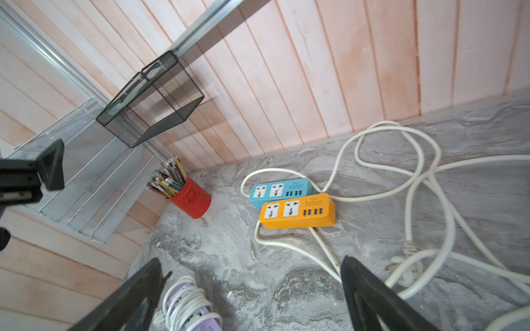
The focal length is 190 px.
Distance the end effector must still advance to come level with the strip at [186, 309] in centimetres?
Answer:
~13.1 centimetres
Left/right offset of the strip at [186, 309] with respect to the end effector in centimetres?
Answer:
12.7 centimetres to the left
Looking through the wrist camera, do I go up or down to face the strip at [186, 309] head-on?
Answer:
Down
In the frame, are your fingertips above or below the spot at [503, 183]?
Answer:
Below
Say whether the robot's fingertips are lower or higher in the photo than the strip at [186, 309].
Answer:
Higher
